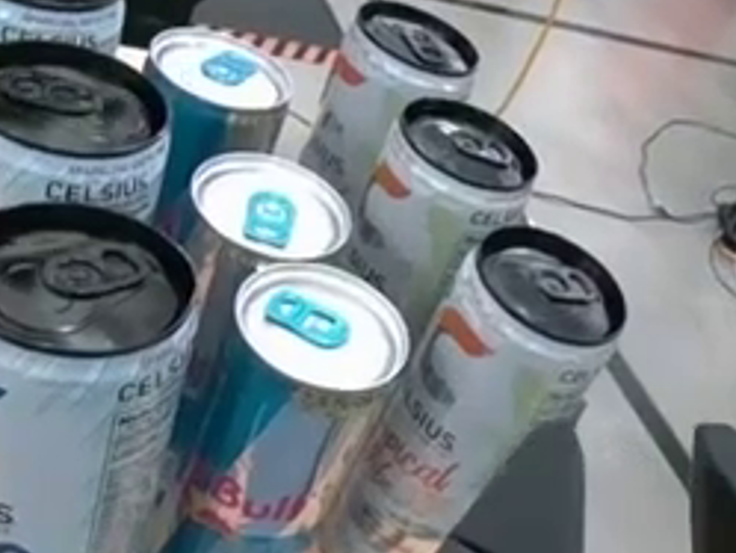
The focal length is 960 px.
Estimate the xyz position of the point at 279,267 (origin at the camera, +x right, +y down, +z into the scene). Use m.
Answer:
(-0.025, -0.002, 0.298)

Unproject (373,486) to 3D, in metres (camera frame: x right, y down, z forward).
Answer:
(0.004, 0.076, 0.350)

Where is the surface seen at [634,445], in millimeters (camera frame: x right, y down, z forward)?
(599, 380, 2068)

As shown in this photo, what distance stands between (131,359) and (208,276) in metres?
0.077

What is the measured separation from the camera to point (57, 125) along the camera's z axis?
10.97 inches

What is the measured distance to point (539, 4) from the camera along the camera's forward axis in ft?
12.491

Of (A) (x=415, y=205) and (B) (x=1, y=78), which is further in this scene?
(A) (x=415, y=205)

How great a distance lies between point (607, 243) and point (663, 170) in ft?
2.082

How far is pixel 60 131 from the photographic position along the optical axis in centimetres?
27.7

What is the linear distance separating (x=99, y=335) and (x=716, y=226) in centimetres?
299.7

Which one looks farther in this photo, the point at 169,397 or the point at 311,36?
the point at 311,36

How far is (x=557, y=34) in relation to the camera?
3667 millimetres

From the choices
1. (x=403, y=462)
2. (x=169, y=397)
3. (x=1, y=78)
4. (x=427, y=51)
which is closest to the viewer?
(x=169, y=397)

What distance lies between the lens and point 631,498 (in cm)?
193.5

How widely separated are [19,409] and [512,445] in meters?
0.151

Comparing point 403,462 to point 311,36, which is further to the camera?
point 311,36

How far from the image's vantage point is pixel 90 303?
0.777ft

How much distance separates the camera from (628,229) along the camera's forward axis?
9.072 feet

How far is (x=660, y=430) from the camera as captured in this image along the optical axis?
2133 millimetres

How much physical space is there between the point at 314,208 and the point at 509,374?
87 mm

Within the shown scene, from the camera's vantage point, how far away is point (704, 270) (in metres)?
2.739

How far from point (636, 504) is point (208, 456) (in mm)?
1790

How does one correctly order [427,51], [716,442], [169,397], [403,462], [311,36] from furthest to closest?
1. [311,36]
2. [427,51]
3. [403,462]
4. [169,397]
5. [716,442]
